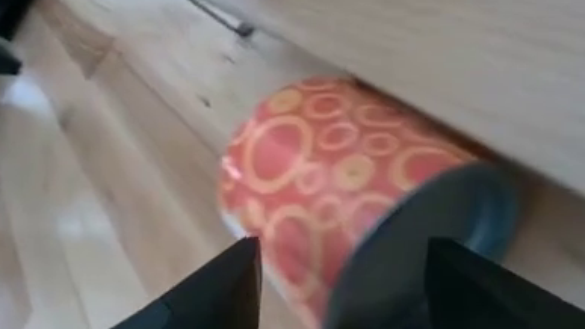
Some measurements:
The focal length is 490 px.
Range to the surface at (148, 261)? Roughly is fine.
255 mm

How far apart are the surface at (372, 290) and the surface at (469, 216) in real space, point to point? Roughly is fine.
34 mm

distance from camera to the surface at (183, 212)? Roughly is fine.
251 mm

